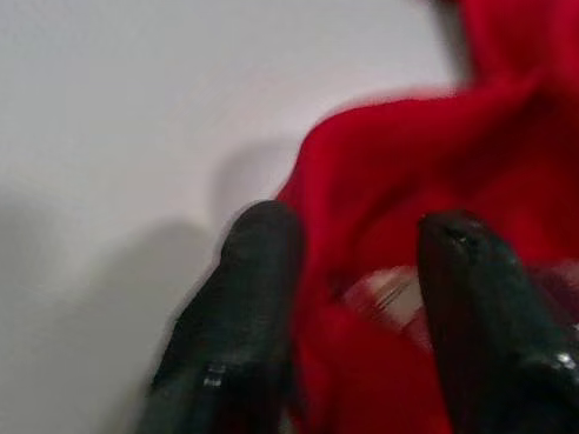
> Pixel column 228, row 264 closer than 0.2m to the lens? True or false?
true
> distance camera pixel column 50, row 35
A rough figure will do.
0.16m
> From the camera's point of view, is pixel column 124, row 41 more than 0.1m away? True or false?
true
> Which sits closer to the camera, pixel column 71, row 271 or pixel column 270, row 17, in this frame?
pixel column 71, row 271
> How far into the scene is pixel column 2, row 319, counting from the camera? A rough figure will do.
0.11m
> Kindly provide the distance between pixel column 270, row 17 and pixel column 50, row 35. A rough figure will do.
0.09m
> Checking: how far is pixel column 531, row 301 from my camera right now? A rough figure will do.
0.06m
